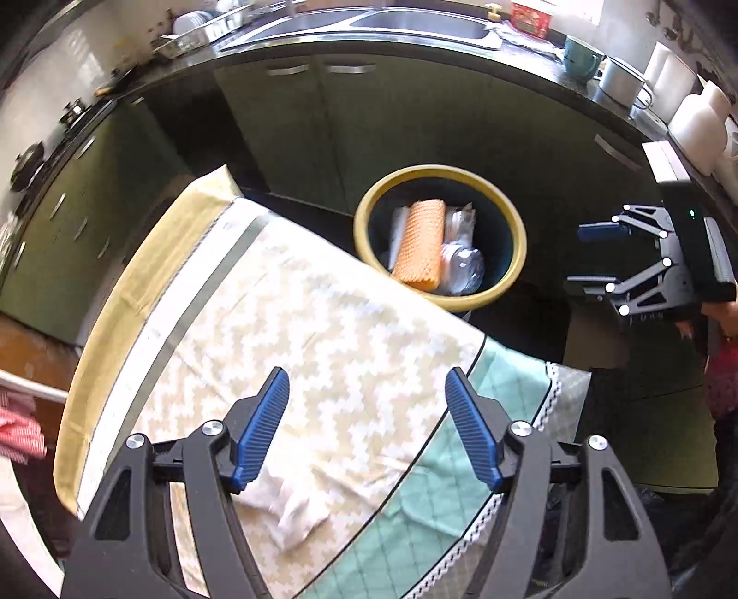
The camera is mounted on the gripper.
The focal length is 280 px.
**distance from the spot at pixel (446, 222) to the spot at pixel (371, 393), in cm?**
The distance is about 29.1 centimetres.

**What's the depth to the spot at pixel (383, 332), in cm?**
Estimated at 26.1 centimetres.

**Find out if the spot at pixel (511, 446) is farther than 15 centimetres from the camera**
No.

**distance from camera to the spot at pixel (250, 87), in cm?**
The depth is 61.2 centimetres.

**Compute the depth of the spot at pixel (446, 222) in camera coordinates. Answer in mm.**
Roughly 414 millimetres.

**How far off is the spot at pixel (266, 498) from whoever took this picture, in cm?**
I'd say 20.9 centimetres.

